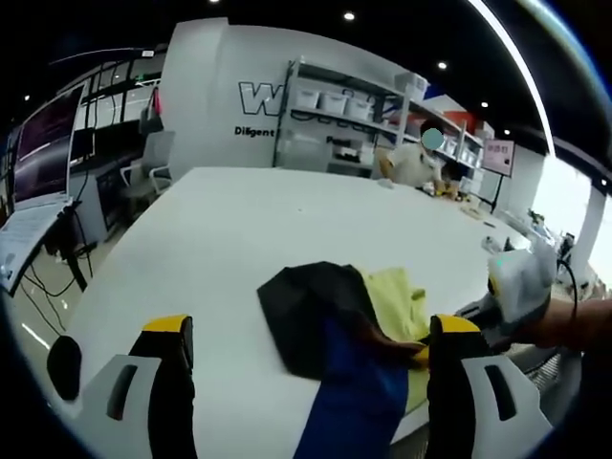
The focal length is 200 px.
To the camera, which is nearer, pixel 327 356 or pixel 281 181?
pixel 327 356

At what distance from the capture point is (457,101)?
117.50 inches

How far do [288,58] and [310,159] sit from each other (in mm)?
1623

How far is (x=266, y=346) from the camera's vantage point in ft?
0.705

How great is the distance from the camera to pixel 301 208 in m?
0.621

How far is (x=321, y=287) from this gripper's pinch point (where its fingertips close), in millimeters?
169

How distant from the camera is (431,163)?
57.06 inches

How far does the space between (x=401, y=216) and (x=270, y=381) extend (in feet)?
2.300

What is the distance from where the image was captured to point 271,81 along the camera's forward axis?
214.3 cm

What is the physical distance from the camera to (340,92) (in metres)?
2.460

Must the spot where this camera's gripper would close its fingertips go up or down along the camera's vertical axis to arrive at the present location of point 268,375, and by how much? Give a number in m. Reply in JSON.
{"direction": "down", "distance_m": 0.112}

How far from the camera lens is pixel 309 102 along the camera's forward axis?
193.5cm

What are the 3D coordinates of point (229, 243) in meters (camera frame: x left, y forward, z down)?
(0.167, 0.396, 0.029)

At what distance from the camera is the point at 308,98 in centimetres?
190.4

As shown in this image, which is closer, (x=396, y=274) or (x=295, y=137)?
(x=396, y=274)

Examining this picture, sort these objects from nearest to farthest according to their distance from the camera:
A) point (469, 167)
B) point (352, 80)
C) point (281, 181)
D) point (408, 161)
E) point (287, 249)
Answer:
1. point (287, 249)
2. point (281, 181)
3. point (408, 161)
4. point (352, 80)
5. point (469, 167)

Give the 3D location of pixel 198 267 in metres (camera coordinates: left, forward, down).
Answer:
(0.198, 0.315, 0.067)

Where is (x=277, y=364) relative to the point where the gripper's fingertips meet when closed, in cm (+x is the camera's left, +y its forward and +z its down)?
(3.6, 7.1, 10.6)

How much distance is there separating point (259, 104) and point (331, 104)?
0.964 m

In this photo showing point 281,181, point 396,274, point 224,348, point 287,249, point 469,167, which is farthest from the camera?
point 469,167

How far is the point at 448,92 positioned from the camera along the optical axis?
282.1 centimetres

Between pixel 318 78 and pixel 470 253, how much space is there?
2.790 m

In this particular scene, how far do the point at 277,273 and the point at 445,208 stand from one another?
1.119 meters

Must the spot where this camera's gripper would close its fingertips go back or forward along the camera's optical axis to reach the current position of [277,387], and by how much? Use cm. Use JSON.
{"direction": "forward", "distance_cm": 4.4}

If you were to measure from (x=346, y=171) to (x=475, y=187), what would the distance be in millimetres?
3429

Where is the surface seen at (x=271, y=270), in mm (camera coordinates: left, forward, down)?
(70, 347, 71)

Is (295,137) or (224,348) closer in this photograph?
(224,348)
